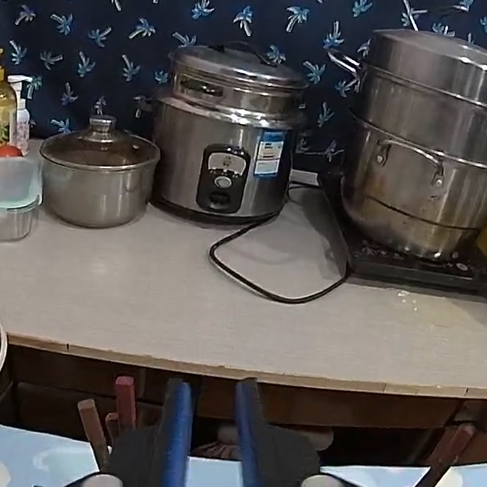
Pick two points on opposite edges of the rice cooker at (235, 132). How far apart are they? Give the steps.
Actual span ≈ 22.5 cm
Endpoints: (155, 128), (297, 136)
Span in pixels = √((297 - 155)² + (136 - 128)²) = 142 px
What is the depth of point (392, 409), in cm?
69.7
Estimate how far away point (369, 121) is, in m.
0.676
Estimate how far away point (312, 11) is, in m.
0.853
